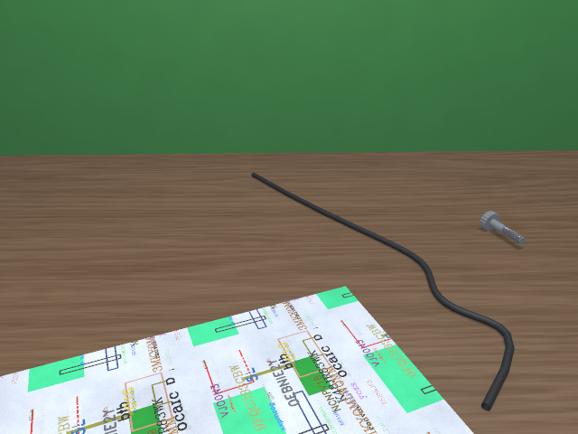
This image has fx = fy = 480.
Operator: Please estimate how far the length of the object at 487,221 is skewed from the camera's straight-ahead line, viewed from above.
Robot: 21 deg
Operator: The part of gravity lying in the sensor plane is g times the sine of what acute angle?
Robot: 62 deg
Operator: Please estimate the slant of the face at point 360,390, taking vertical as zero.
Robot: 90 deg
